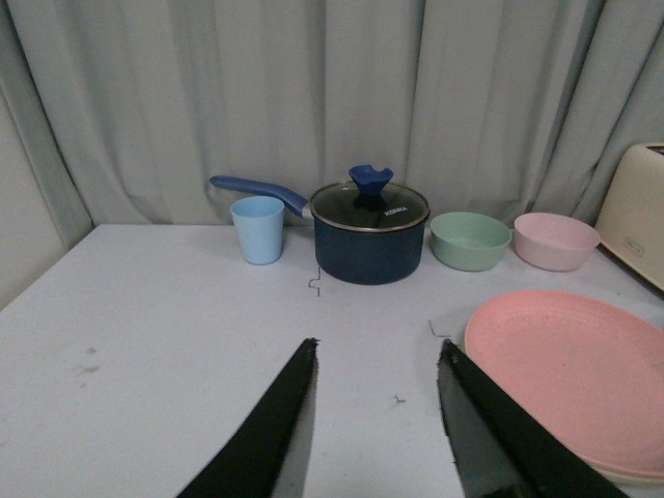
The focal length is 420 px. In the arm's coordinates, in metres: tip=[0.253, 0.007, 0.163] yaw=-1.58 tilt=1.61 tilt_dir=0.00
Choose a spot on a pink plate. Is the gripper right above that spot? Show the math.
Pink plate: pixel (577, 360)
Going straight down, the gripper lands: below the picture
Offset right in the picture ≈ 0.259 m
Offset up in the picture ≈ 0.258 m
Picture right, in the arm's axes = (cos(yaw), sin(yaw)) = (cos(-1.58), sin(-1.58)) = (-0.009, -1.000)
Picture up, in the arm's axes = (-sin(yaw), cos(yaw)) = (1.000, -0.009)
Move = offset right · picture right + offset up · picture up = 0.259 · (-0.009, -1.000) + 0.258 · (1.000, -0.009) = (0.256, -0.261) m
Target = tip + move = (0.253, 0.007) + (0.256, -0.261) = (0.509, -0.254) m
Length of the move = √(0.256² + (-0.261)²) = 0.366 m
Lined up (within 0.02 m)? 0.366 ≥ 0.02, so no
